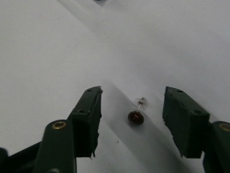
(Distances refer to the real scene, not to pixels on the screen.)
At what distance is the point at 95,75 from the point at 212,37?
0.098 meters

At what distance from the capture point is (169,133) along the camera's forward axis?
0.106m

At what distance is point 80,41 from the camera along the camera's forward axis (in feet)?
0.465

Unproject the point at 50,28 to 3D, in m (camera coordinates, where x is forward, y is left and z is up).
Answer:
(0.153, 0.063, 0.057)

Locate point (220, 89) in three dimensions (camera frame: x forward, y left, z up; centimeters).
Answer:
(10.8, -7.4, -0.2)

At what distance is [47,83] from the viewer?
135mm

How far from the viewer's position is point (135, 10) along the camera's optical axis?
0.142 meters

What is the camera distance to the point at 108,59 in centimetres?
13.1

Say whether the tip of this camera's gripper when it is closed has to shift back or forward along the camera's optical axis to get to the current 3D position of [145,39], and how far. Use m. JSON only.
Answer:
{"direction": "forward", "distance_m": 0.018}

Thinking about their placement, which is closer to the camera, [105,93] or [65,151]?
[65,151]

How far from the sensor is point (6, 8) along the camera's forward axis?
6.78 inches

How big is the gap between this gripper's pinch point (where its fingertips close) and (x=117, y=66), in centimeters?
2.9

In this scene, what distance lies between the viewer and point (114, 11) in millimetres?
145

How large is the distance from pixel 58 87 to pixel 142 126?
2.95 inches

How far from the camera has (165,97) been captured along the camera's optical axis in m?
0.090

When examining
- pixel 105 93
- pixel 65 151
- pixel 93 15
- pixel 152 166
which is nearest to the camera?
pixel 65 151

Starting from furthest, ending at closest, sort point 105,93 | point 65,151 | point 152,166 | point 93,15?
point 93,15, point 105,93, point 152,166, point 65,151

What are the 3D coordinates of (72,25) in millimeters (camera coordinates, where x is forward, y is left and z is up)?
(149, 41, 59)

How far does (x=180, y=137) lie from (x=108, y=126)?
5.5 centimetres

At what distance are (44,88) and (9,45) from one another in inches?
2.56

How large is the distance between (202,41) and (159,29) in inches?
1.39

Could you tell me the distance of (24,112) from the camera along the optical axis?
0.131m

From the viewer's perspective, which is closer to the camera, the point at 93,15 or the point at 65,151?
the point at 65,151

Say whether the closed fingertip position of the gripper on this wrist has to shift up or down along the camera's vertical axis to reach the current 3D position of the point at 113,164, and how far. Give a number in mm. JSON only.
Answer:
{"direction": "down", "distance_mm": 47}

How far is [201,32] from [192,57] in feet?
0.081

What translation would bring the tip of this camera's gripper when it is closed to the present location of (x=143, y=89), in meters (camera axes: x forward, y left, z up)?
(0.006, -0.011, 0.005)

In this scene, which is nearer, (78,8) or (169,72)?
(169,72)
